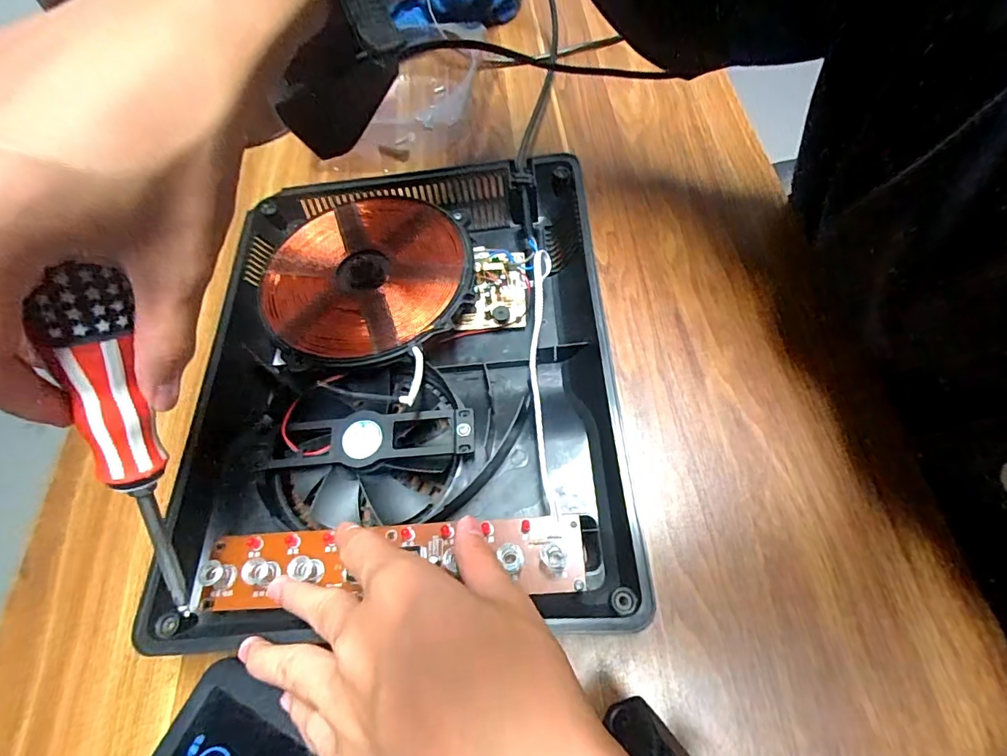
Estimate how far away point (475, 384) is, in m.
0.322
